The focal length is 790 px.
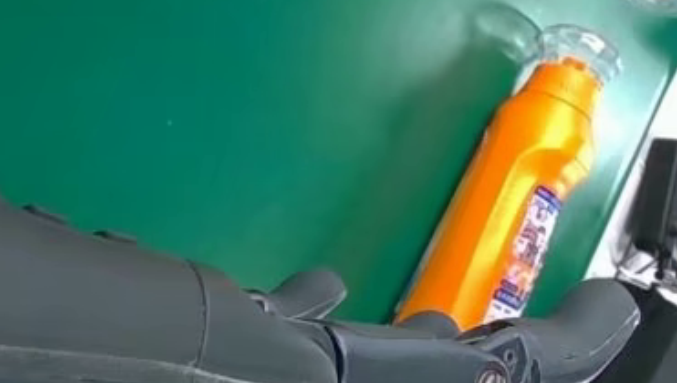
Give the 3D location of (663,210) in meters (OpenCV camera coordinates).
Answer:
(0.354, 0.022, 0.821)

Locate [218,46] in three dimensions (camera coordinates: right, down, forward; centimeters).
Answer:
(-5.2, -6.5, 35.7)

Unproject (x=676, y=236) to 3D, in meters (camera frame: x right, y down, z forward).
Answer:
(0.373, 0.050, 0.830)

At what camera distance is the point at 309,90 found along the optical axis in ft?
1.342

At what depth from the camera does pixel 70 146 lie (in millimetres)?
321

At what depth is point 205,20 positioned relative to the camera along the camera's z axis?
0.346 m

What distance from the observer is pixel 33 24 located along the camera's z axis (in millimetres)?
293

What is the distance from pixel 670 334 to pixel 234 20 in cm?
62.7

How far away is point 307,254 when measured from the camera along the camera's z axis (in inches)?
17.84

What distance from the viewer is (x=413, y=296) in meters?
0.522

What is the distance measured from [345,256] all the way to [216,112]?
14.8 centimetres

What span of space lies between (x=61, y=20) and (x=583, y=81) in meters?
0.354

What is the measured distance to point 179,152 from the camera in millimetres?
362

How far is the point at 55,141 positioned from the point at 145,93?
4.1 centimetres

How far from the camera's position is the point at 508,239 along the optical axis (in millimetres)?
501

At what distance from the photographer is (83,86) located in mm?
316
